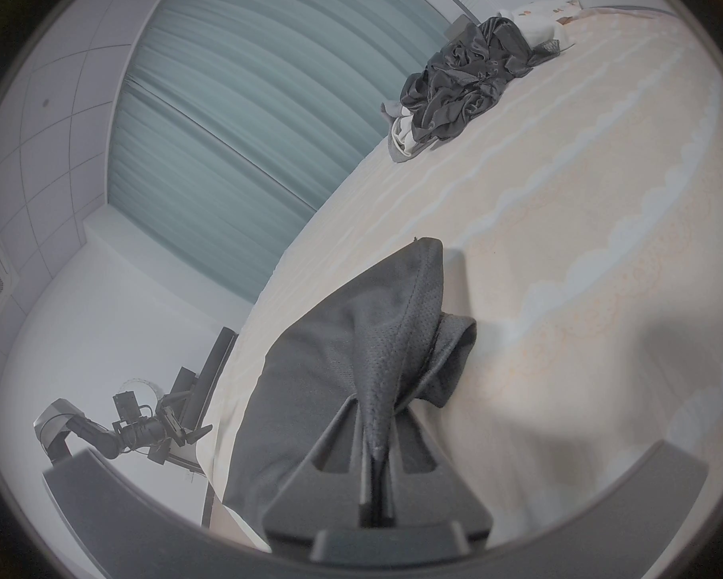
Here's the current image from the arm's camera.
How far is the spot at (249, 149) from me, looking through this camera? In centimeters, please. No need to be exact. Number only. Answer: 130
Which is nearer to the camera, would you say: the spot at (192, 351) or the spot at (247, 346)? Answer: spot at (247, 346)
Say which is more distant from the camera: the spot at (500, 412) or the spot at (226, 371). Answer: spot at (226, 371)
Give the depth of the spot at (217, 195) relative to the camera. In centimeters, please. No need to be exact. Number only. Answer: 156
